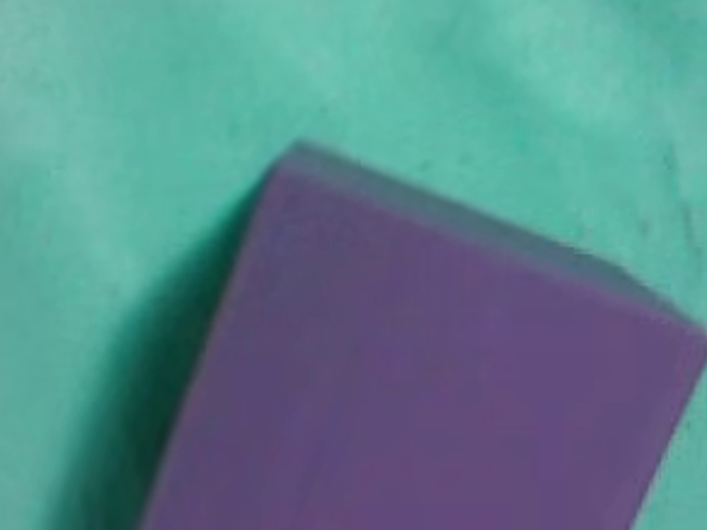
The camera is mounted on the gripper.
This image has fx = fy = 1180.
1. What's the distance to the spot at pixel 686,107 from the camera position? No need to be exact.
~0.19 m.
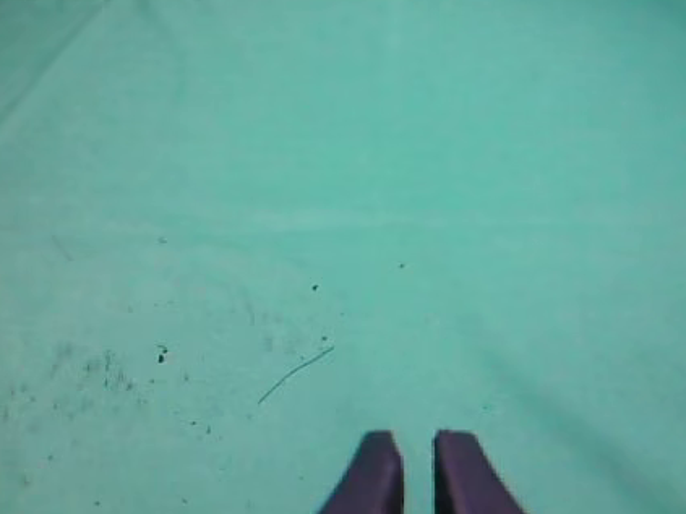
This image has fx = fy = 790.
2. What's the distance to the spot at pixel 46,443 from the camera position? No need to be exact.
~0.30 m.
